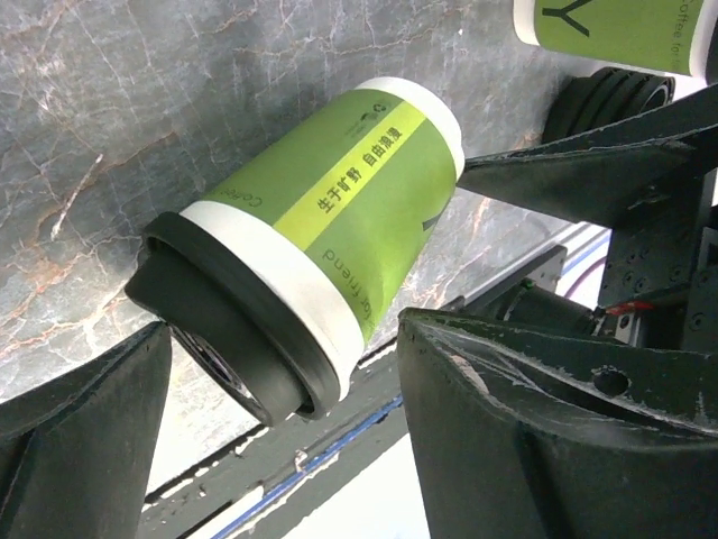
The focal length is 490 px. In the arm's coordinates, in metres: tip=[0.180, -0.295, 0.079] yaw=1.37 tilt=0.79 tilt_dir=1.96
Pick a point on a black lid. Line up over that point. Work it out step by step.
Black lid: pixel (239, 330)
Going straight down, the gripper lands at: (282, 331)
Error right in the image ~ -0.020 m
Error up in the image ~ 0.012 m
Image right, in the arm's axes = (cos(yaw), sin(yaw)) = (cos(1.37), sin(1.37)) = (0.199, 0.980)
Image up, in the arm's axes = (-sin(yaw), cos(yaw)) = (-0.980, 0.199)
Move = error right * image right + error up * image up = -0.020 * (0.199, 0.980) + 0.012 * (-0.980, 0.199) = (-0.016, -0.017) m
New position = tip + move = (0.180, -0.295) + (-0.016, -0.017) = (0.164, -0.312) m
Distance to move = sqrt((-0.016)**2 + (-0.017)**2) = 0.023 m
Lined up before moving (within 0.02 m)? 0.023 >= 0.02, so no
